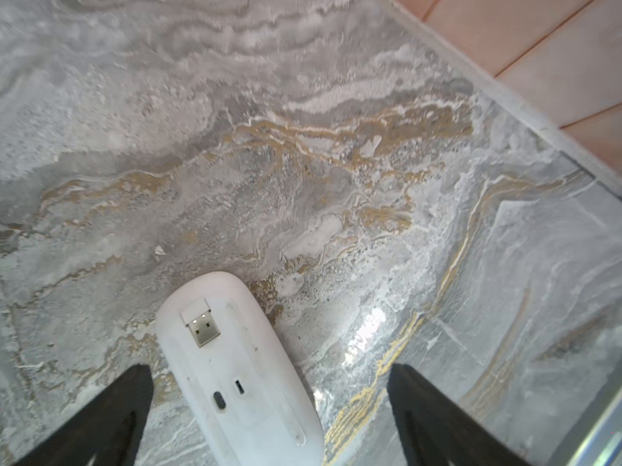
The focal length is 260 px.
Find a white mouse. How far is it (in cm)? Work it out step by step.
Location: (231, 367)
Opposite edges: (190, 406), (287, 356)
Apparent size = sqrt((287 - 190)**2 + (406 - 356)**2) = 109 px
Real size ~ 5.4 cm
Depth = focal length * real size / apparent size = 260 * 5.4 / 109 = 12.9 cm
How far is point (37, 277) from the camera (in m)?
0.163
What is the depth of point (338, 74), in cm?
16.8
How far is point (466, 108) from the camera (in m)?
0.165
